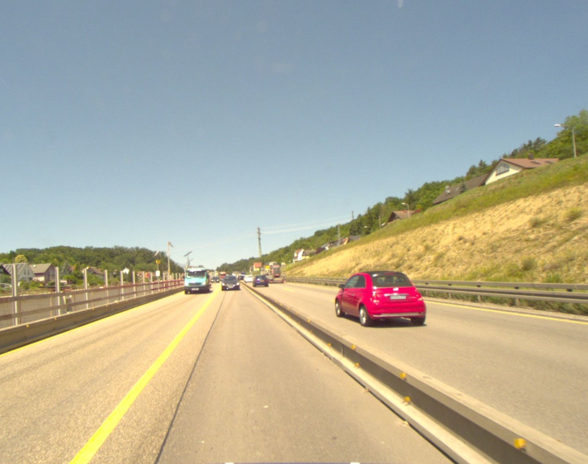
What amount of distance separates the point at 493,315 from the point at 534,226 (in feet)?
48.5

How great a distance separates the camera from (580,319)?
1175 centimetres

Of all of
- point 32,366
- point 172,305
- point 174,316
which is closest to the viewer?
point 32,366

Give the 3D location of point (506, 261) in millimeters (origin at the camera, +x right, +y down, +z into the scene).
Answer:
(11402, 1860, 23040)

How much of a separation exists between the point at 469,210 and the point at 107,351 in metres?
36.9

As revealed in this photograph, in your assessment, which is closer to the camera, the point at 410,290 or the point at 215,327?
the point at 410,290

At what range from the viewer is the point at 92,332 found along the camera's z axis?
1042 centimetres

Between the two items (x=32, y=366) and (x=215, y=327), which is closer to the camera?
(x=32, y=366)

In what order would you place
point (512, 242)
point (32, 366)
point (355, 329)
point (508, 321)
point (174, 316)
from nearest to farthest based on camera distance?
point (32, 366) < point (355, 329) < point (508, 321) < point (174, 316) < point (512, 242)

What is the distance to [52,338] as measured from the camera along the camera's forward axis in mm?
8998

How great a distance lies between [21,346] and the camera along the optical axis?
25.0 ft

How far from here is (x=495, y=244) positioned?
1043 inches

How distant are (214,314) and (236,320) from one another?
239cm

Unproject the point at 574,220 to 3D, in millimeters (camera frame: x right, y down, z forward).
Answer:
(14387, -382, 22879)

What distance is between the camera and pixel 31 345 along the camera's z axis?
792cm

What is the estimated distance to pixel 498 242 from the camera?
1052 inches

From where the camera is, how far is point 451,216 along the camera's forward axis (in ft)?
134

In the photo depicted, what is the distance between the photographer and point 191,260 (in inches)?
2712

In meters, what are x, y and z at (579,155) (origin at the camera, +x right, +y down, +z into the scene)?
(28.14, -7.28, 44.99)

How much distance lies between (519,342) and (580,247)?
44.6 ft

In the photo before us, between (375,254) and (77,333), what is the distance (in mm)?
39905

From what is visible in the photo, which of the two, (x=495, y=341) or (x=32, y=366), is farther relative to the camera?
(x=495, y=341)

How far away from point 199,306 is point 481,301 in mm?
12636
